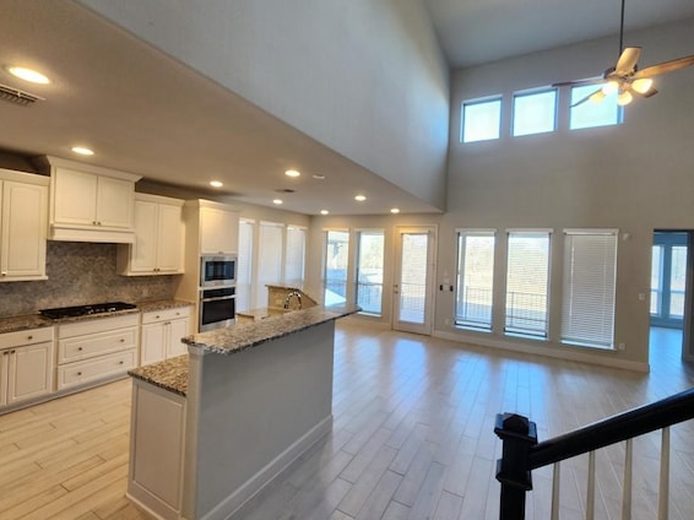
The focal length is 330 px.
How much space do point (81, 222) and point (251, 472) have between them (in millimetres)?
3261

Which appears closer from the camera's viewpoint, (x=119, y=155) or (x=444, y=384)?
(x=119, y=155)

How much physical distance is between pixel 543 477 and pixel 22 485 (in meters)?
3.81

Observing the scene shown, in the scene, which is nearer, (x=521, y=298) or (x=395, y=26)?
(x=395, y=26)

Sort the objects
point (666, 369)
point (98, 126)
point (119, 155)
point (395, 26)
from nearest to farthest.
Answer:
1. point (98, 126)
2. point (119, 155)
3. point (395, 26)
4. point (666, 369)

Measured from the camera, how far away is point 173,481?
2.04m

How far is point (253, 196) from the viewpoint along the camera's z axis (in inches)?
222

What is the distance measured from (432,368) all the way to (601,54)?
19.7 ft

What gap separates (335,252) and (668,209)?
241 inches

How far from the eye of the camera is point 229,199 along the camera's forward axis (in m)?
6.01

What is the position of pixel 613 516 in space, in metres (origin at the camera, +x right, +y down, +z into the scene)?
(1.79, 1.72, 2.30)

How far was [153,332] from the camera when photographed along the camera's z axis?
4371 millimetres

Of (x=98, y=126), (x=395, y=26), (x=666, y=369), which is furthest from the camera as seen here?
(x=666, y=369)

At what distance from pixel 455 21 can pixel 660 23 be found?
10.6 ft

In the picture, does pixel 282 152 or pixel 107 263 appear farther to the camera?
pixel 107 263

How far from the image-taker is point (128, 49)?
4.75ft

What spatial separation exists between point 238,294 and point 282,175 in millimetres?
3515

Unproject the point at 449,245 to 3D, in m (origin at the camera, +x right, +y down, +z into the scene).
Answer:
(2.09, -0.29, 6.89)

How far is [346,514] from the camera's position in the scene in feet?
7.22

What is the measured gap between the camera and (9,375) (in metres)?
3.15

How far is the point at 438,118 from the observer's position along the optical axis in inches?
239

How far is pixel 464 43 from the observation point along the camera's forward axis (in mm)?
5993

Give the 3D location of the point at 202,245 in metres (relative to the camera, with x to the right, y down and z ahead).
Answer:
(-2.12, -0.21, 4.89)
